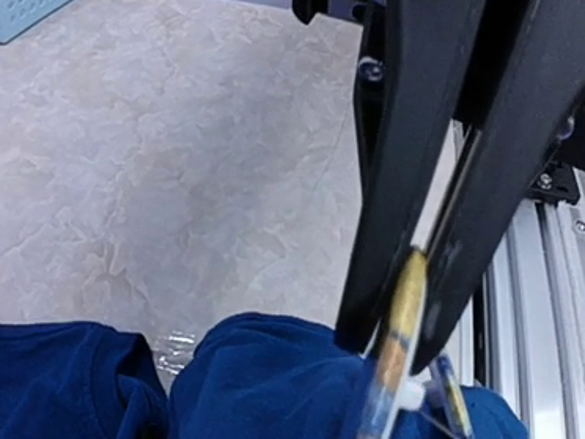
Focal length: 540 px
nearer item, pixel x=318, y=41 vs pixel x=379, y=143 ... pixel x=379, y=143
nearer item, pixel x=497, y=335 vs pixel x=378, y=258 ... pixel x=378, y=258
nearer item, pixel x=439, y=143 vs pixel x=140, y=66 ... pixel x=439, y=143
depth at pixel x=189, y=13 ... 54.7 centimetres
